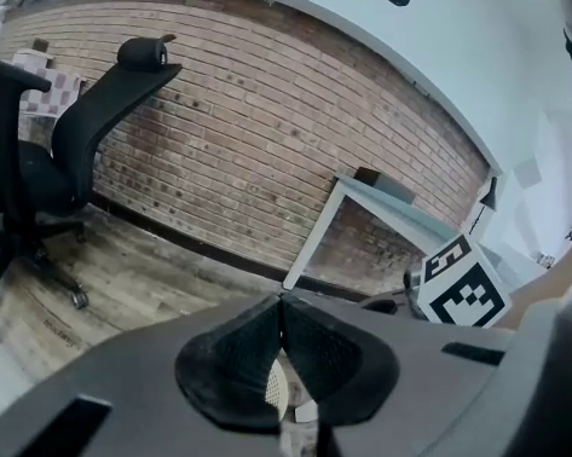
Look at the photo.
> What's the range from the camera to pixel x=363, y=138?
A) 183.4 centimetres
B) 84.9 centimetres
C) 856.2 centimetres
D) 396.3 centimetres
B) 84.9 centimetres
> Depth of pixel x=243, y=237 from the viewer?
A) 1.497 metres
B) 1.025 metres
B) 1.025 metres
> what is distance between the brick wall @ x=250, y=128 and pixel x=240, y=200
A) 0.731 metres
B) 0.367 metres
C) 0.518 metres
B) 0.367 metres
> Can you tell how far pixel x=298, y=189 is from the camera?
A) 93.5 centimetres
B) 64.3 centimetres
A) 93.5 centimetres
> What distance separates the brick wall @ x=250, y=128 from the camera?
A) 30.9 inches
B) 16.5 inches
A) 30.9 inches
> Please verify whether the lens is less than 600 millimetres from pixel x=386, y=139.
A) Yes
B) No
B) No
